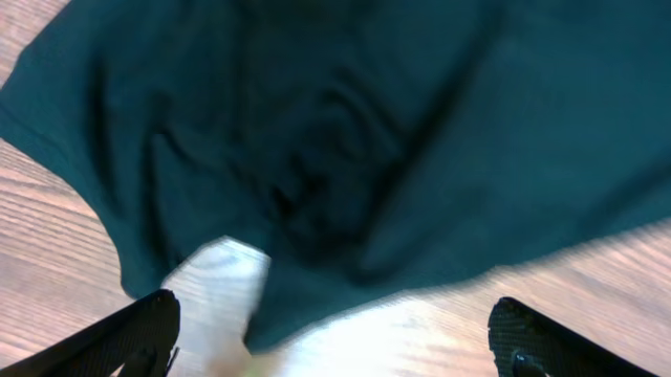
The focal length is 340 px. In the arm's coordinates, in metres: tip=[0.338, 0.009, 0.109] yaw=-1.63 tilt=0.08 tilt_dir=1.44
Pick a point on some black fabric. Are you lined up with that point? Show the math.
Black fabric: pixel (413, 140)
Where the gripper would land: (352, 161)
Error right in the picture ≈ 0.033 m
Error up in the picture ≈ 0.014 m
Picture right, in the arm's axes = (cos(yaw), sin(yaw)) = (cos(-1.63), sin(-1.63)) = (-0.059, -0.998)
Picture up, in the arm's axes = (-sin(yaw), cos(yaw)) = (0.998, -0.059)
Move = error right × picture right + error up × picture up = 0.033 × (-0.059, -0.998) + 0.014 × (0.998, -0.059) = (0.012, -0.034) m
Target = tip + move = (0.338, 0.009) + (0.012, -0.034) = (0.350, -0.025) m
Distance to move = √(0.012² + (-0.034)²) = 0.036 m
Lined up (within 0.02 m)? 0.036 ≥ 0.02, so no
